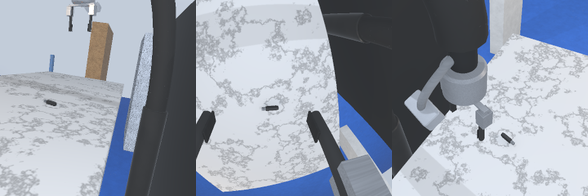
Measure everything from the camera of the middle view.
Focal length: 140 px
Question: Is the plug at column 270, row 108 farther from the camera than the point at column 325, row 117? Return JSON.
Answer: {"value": false}

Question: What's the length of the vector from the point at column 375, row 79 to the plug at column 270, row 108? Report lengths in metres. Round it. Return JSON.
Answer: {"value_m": 0.55}

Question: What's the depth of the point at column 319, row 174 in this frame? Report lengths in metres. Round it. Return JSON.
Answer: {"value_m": 2.22}

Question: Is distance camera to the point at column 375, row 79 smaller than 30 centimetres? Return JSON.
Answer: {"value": false}

